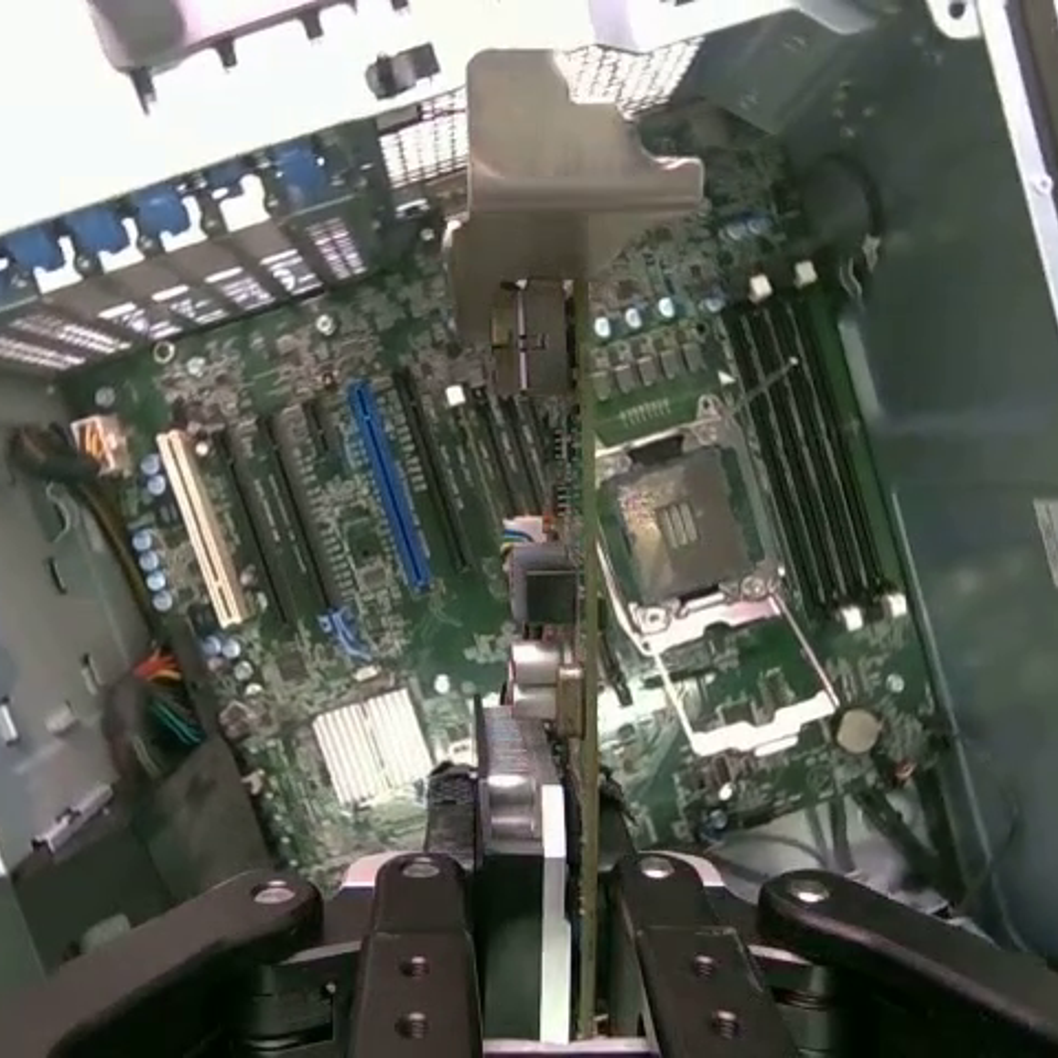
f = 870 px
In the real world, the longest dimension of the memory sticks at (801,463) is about 0.138 m.
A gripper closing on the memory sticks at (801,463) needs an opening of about 0.039 m.
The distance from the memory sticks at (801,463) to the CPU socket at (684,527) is 0.058 m.
